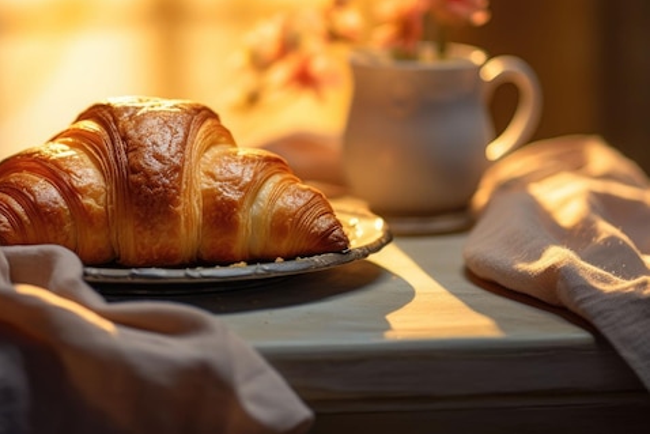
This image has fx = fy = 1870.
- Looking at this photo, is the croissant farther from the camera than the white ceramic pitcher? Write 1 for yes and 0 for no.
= 0
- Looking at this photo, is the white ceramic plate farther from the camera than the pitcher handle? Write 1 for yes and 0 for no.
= 0
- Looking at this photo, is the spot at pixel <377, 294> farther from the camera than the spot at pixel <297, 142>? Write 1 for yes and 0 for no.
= 0
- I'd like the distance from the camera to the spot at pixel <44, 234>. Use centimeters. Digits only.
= 77.6
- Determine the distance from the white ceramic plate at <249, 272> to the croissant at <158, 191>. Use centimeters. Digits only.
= 5.2
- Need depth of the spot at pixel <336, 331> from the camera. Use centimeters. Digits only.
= 74.4
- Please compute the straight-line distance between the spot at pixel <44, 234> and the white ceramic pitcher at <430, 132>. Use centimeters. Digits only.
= 24.5
